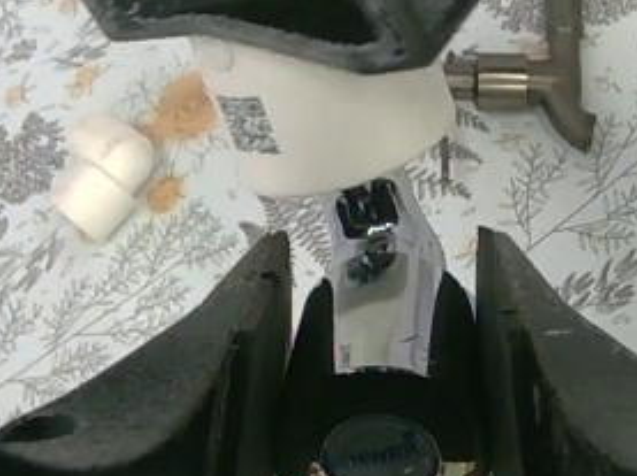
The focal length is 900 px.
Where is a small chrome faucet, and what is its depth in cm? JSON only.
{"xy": [382, 438], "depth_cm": 11.7}
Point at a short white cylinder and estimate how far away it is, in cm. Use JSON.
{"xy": [318, 129], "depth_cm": 13.7}
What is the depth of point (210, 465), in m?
0.082
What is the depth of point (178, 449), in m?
0.070
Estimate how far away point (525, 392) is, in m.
0.098
